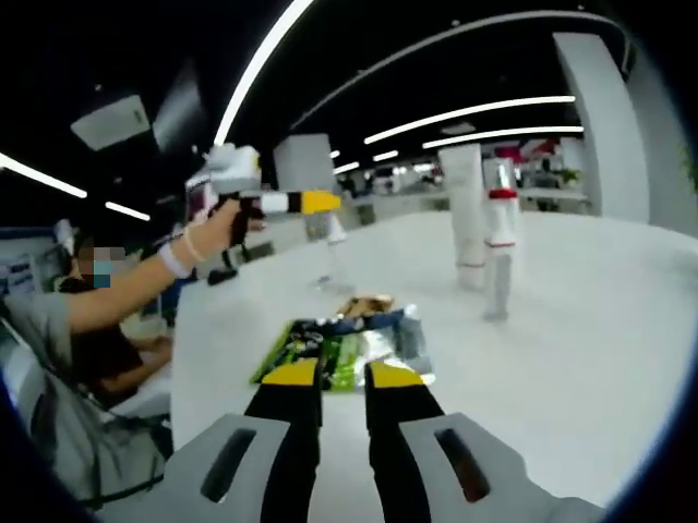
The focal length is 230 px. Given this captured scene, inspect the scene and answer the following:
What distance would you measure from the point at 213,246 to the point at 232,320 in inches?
4.74

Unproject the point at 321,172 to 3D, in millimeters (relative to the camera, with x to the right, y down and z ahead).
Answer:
(-488, -1763, 4339)

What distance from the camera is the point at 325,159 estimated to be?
14.331 feet

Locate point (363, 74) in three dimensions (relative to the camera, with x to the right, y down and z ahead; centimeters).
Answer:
(24.6, -257.6, 241.2)

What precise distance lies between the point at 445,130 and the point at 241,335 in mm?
4874

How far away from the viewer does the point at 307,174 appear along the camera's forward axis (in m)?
4.218

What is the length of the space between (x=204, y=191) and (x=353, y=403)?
1021mm

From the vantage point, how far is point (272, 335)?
0.888 feet

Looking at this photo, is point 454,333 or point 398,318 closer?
point 454,333

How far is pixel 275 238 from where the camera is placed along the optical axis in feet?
7.121

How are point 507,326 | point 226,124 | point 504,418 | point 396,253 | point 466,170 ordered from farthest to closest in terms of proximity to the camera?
point 226,124 > point 396,253 > point 466,170 > point 507,326 > point 504,418

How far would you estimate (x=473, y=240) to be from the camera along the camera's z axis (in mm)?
259

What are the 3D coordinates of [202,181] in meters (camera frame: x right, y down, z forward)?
(-0.644, -0.360, 0.851)

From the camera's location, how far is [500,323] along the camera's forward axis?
0.651ft

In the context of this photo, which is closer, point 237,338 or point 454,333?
point 454,333

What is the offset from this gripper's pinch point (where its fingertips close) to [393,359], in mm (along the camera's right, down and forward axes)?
(31, 32, 64)

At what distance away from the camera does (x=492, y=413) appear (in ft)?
0.352

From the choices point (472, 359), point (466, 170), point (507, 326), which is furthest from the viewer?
point (466, 170)

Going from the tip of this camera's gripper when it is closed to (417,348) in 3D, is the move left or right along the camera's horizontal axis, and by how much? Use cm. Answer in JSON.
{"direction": "right", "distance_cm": 5.6}

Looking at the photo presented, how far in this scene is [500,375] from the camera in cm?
13.7

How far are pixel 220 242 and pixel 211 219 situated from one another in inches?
1.42

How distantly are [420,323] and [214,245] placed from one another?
287 mm

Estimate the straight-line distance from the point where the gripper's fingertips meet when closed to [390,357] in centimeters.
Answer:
7.9

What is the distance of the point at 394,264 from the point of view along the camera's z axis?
0.453 metres

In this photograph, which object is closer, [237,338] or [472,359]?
[472,359]

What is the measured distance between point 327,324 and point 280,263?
417 mm

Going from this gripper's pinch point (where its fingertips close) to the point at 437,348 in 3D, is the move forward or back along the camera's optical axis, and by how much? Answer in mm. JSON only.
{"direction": "forward", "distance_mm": 65}
